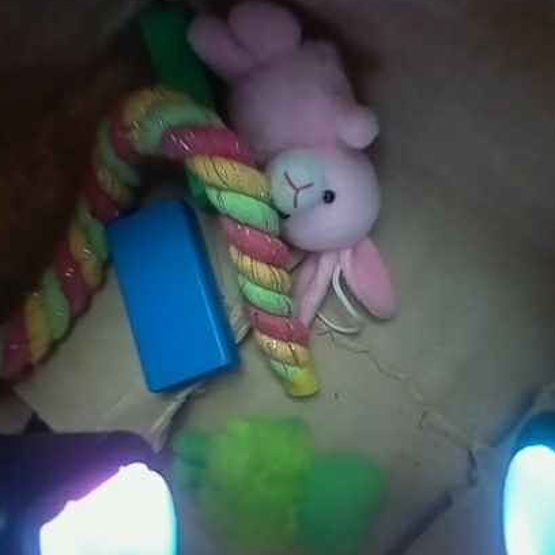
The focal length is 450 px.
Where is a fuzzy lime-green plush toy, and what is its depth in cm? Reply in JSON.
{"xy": [275, 486], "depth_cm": 14.9}
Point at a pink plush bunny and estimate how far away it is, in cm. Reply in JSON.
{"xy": [310, 172], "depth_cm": 13.9}
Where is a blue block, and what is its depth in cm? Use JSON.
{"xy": [173, 291], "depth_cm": 15.7}
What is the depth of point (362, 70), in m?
0.144
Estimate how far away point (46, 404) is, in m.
0.172
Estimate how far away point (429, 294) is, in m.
0.177
